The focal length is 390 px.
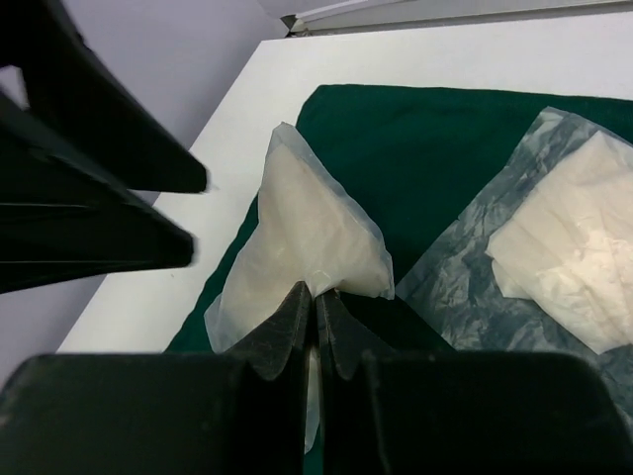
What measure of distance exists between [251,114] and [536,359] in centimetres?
37.5

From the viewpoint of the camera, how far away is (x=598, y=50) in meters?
0.172

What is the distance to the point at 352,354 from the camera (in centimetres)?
7.8

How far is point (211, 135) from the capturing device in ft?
1.377

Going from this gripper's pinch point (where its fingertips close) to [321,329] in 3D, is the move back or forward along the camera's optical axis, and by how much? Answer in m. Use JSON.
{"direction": "back", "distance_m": 0.052}

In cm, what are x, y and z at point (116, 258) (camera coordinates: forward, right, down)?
(13.0, -6.7, 0.8)

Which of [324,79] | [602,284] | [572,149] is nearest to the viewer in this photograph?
[602,284]

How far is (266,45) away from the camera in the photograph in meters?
0.433

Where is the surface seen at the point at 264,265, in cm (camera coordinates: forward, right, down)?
(16.4, -2.1, 1.2)

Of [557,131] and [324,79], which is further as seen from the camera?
[324,79]

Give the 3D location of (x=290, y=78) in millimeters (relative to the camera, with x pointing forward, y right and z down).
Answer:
(358, -22, -145)

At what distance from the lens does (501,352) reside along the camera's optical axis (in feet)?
0.110

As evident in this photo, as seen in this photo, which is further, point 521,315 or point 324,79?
point 324,79

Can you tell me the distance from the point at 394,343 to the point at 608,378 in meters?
0.074

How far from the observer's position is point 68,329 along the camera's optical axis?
47.0 centimetres

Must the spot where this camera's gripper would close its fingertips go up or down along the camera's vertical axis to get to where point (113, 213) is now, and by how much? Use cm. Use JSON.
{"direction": "up", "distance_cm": 2.6}

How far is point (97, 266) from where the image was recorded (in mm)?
130

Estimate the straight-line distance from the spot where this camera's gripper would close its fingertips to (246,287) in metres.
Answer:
0.039

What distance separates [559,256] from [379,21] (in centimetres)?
28.9

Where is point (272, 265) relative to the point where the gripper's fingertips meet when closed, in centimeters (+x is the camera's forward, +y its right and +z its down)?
(1.0, -1.4, -0.7)

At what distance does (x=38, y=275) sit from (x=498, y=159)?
0.184m

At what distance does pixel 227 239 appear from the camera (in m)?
0.304

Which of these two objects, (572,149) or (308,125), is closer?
(572,149)

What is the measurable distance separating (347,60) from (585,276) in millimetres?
242

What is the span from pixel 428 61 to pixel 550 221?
144 mm

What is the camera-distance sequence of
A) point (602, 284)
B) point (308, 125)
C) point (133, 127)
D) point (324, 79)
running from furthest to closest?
point (324, 79) → point (308, 125) → point (133, 127) → point (602, 284)

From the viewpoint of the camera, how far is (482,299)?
0.153m
